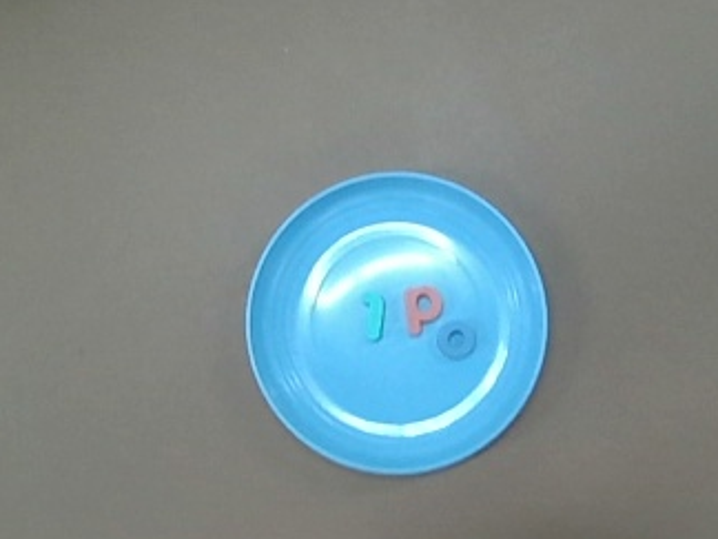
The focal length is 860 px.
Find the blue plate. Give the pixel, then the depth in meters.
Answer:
(340, 411), 0.576 meters

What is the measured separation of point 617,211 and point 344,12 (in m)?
0.230

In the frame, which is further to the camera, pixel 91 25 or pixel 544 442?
pixel 91 25

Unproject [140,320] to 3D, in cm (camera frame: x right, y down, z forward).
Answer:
(-15.0, 3.6, 59.8)

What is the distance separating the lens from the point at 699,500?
1.837 ft

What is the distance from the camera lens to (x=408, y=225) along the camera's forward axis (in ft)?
1.906

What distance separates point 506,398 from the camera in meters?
0.559

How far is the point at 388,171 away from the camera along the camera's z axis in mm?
594

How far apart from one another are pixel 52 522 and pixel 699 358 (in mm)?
460

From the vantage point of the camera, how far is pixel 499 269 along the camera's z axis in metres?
0.570

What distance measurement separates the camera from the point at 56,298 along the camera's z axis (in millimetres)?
604

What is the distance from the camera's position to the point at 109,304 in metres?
0.601

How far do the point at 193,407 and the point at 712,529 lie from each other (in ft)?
1.191

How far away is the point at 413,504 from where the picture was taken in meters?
0.575

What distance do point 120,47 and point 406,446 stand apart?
1.107ft

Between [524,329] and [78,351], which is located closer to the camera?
[524,329]

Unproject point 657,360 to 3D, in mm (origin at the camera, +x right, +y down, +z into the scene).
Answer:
(201, 62, 569)
